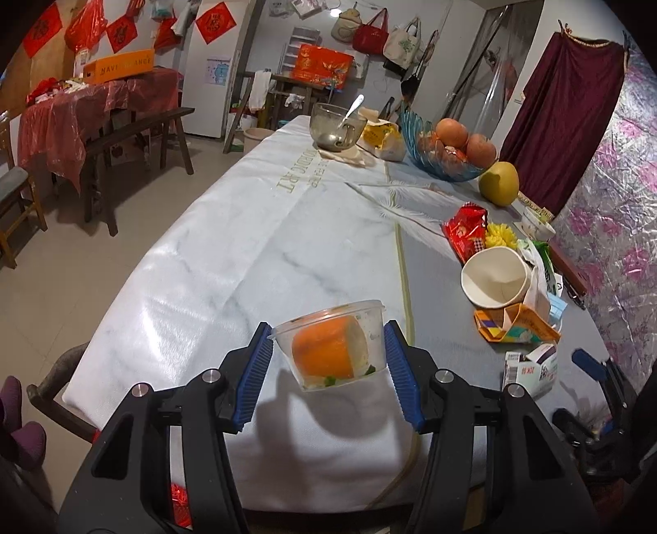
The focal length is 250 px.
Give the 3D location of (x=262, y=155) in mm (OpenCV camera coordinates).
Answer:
(-100, -163, 347)

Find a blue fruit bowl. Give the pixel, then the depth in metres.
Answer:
(446,156), 0.498 metres

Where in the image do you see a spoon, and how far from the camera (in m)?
[354,106], 0.441 m

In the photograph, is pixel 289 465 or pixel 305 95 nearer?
pixel 289 465

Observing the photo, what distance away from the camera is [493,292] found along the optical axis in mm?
220

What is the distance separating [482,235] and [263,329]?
0.902 ft

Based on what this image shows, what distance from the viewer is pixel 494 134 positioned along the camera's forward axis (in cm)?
108.6

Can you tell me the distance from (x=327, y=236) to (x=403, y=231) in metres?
0.104

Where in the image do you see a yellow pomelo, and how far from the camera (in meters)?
(499, 183), 0.536 meters

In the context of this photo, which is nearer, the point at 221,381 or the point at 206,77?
the point at 221,381

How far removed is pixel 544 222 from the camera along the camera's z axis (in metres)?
0.473

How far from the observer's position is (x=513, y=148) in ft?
2.847

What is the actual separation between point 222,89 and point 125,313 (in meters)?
2.393

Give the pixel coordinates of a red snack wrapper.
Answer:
(464, 234)

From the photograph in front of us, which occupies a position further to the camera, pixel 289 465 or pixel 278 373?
pixel 278 373

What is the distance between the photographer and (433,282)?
0.783ft

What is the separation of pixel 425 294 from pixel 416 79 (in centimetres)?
237.6

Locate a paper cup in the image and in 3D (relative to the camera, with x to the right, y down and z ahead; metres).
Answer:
[493, 279], at (0.168, 0.016, 0.220)

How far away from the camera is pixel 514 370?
0.489 feet

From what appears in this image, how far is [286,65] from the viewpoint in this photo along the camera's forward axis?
1.693 meters

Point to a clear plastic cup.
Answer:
[333, 345]

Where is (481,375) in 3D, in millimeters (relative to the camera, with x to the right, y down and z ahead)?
(127, 93, 168)

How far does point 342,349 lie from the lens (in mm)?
91
